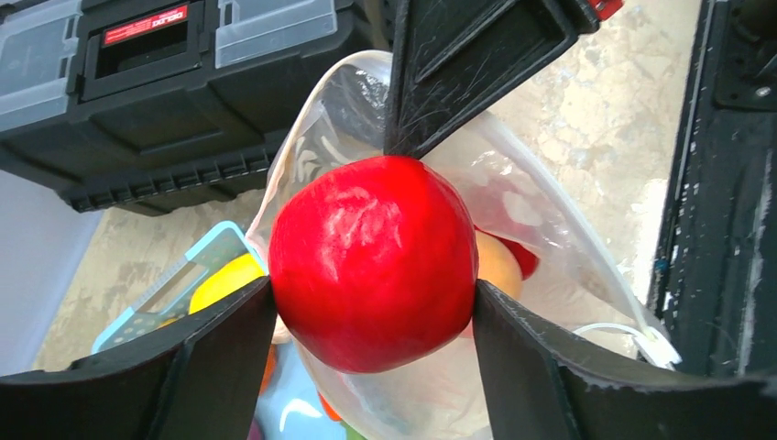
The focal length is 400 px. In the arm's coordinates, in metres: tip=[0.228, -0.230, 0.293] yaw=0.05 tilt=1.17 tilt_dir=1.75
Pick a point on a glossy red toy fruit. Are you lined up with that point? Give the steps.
Glossy red toy fruit: pixel (373, 256)
Where the gripper would land, going straight down: (374, 287)
Offset right in the picture ≈ 0.012 m
Offset up in the picture ≈ 0.003 m
Picture right, in the arm's axes = (cos(yaw), sin(yaw)) = (cos(0.05), sin(0.05)) = (0.999, 0.050)
Picture up, in the arm's axes = (-sin(yaw), cos(yaw)) = (-0.050, 0.999)
Move = offset right × picture right + offset up × picture up = 0.012 × (0.999, 0.050) + 0.003 × (-0.050, 0.999) = (0.012, 0.004) m
New position = tip + move = (0.228, -0.230) + (0.012, 0.004) = (0.240, -0.226) m
Length of the move = √(0.012² + 0.004²) = 0.013 m
Lined up (within 0.02 m)? 0.013 < 0.02, so yes
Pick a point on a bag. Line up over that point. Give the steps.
Bag: pixel (419, 401)
Where the gripper would land, going straight down: (374, 287)
Offset right in the picture ≈ -0.050 m, ignoring height (the point only appears right of the landing spot because of the viewpoint)
Offset up in the picture ≈ -0.071 m
Picture right, in the arm's axes = (cos(yaw), sin(yaw)) = (cos(0.05), sin(0.05)) = (0.999, 0.050)
Picture up, in the arm's axes = (-sin(yaw), cos(yaw)) = (-0.050, 0.999)
Move = offset right × picture right + offset up × picture up = -0.050 × (0.999, 0.050) + (-0.071) × (-0.050, 0.999) = (-0.046, -0.073) m
New position = tip + move = (0.228, -0.230) + (-0.046, -0.073) = (0.182, -0.303) m
Length of the move = √((-0.046)² + (-0.073)²) = 0.086 m
Lined up already (within 0.02 m)? 0.086 ≥ 0.02, so no
